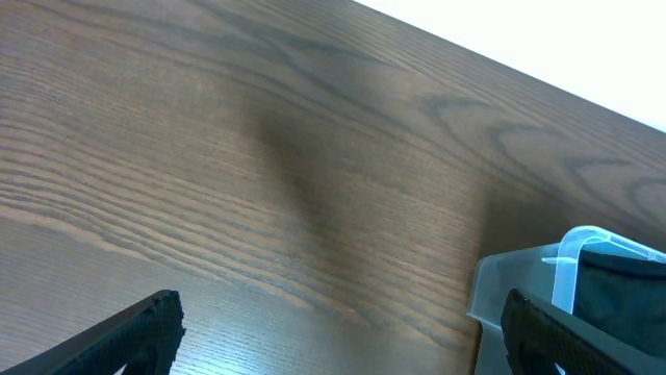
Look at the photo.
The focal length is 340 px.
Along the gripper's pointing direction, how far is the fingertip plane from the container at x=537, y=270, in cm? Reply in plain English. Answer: The approach-axis offset between the TCP and the container at x=537, y=270 is 14.1 cm.
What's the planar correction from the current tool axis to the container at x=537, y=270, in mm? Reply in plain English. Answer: Aligning the claw with the container at x=537, y=270 in the tool frame takes 161 mm to the right and 104 mm down.
